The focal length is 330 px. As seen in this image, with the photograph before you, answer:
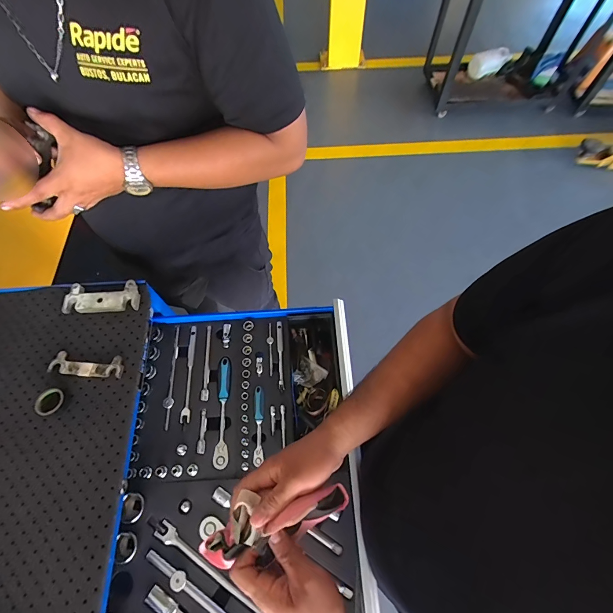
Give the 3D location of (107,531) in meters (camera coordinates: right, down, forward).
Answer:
(-0.273, 0.308, 0.451)

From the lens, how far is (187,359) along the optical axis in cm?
63.8

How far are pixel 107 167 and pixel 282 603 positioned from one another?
56.7 centimetres

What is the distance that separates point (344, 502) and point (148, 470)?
1.161 ft

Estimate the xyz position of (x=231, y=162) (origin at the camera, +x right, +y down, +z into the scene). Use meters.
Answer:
(-0.118, -0.226, 0.519)

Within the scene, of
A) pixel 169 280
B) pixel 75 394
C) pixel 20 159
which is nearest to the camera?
pixel 20 159

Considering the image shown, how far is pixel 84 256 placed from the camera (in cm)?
124.7

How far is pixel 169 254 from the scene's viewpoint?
2.312 feet

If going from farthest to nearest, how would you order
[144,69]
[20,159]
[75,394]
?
1. [75,394]
2. [20,159]
3. [144,69]

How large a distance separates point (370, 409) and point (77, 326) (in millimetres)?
522

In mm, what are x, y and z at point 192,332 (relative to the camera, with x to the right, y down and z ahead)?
(-229, 53, 662)

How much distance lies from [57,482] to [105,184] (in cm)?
43.8

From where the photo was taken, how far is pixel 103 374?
0.539 meters

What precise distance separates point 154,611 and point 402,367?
50.1cm

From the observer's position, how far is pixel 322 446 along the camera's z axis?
0.382 m

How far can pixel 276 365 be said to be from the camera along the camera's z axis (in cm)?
63.0

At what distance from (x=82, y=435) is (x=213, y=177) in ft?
1.470

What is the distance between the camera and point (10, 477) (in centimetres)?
48.2

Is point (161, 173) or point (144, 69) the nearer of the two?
point (144, 69)

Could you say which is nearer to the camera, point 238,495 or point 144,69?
point 238,495

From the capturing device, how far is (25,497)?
472 mm

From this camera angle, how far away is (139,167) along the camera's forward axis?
47.3cm

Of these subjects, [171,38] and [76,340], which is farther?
[76,340]
